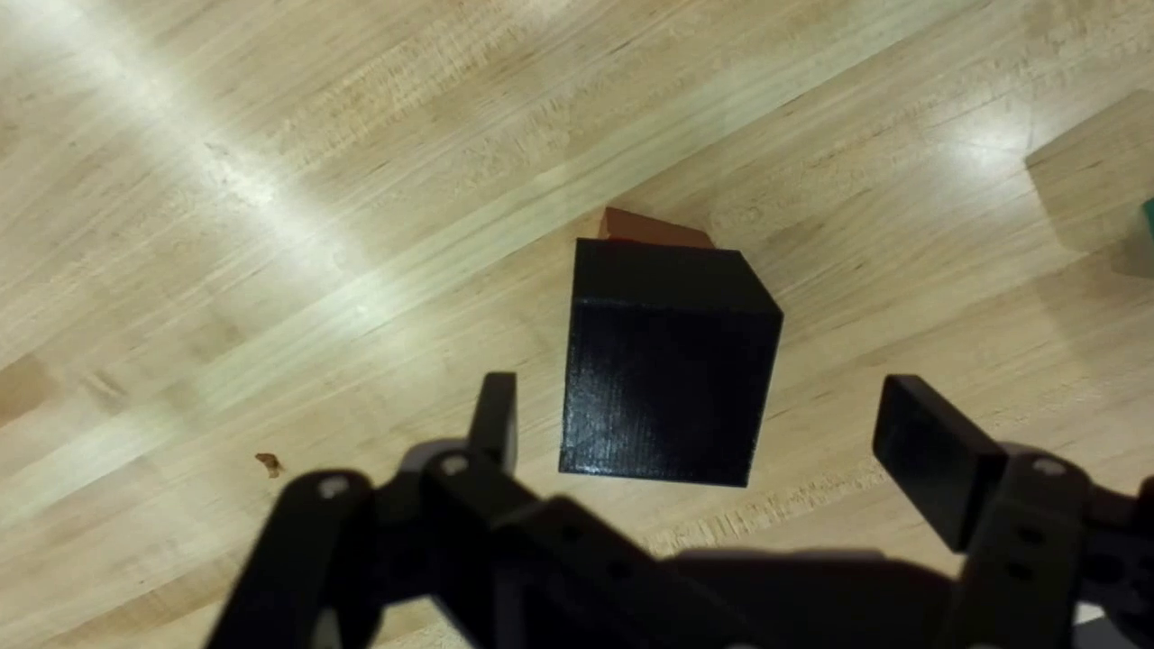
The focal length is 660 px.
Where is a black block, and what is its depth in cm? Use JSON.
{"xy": [674, 318], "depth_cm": 20.9}
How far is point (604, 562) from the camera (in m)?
0.084
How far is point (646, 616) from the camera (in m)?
0.073
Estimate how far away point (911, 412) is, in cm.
14.4
